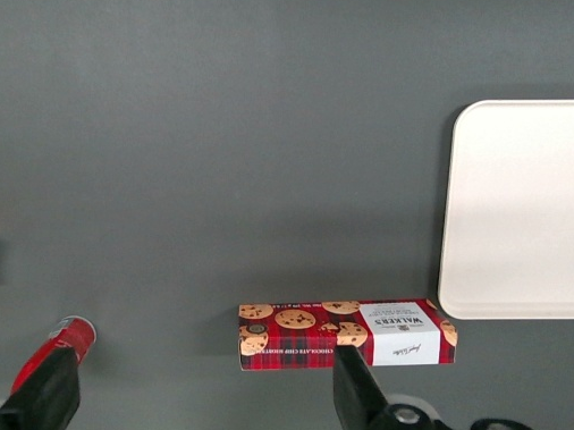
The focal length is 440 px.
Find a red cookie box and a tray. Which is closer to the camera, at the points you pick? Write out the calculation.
Red cookie box: at (345, 334), depth: about 46.8 cm
Tray: at (526, 212), depth: about 52.7 cm
Compare the depths: 46.8 < 52.7
Answer: red cookie box
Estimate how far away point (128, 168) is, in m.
0.51
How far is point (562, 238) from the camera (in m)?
0.53
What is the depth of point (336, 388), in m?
0.14
